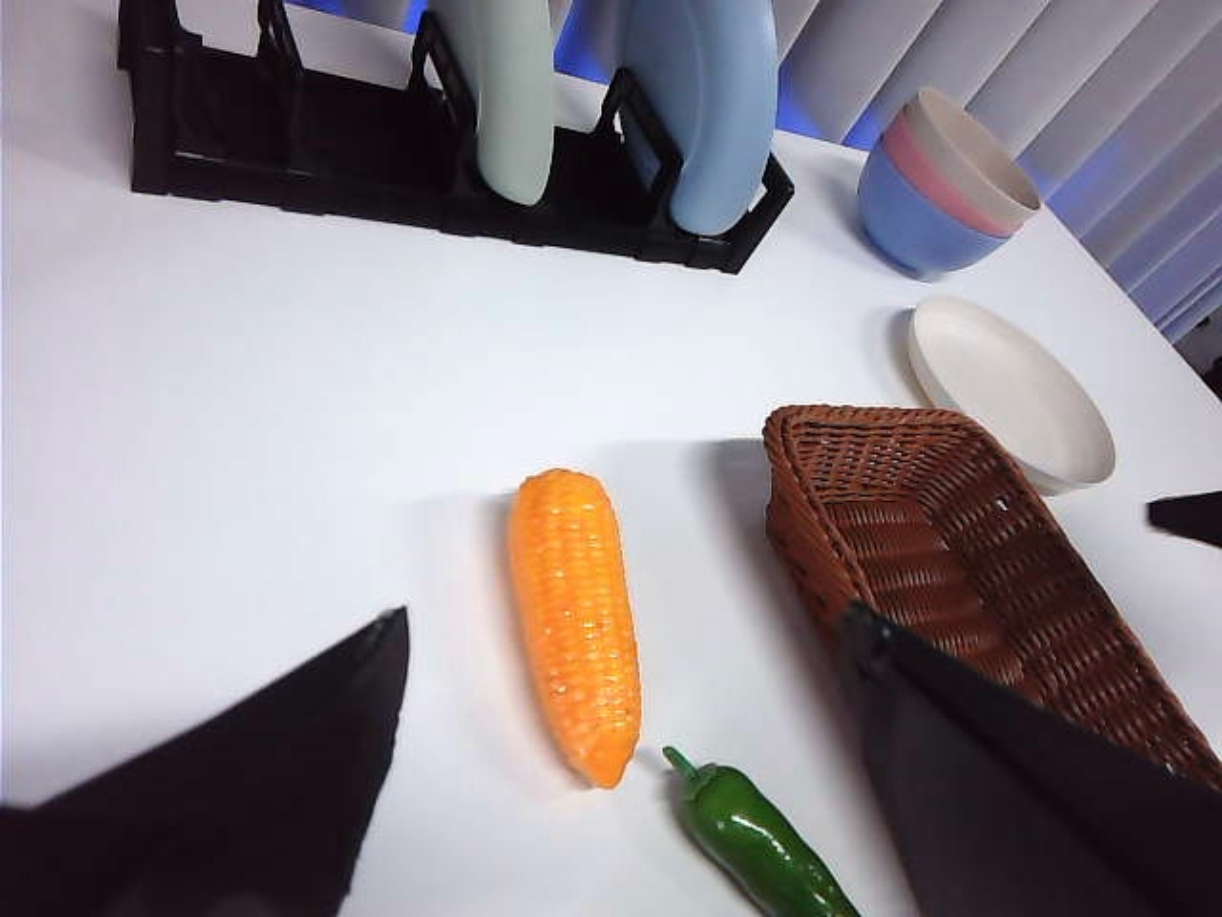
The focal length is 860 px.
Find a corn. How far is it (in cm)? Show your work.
Position in the image: (566, 558)
Edge pixels: (552, 470), (601, 785)
Size in pixels = √((601 - 552)² + (785 - 470)²) = 319 px
Physical size ≈ 13.1 cm
Distance = focal length × physical size / size in pixels = 860 × 13.1 / 319 = 35.3 cm
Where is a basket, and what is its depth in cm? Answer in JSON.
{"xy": [902, 511], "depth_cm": 53.2}
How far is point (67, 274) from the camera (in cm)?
39.0
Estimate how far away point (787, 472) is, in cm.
43.1
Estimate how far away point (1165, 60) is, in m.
1.08
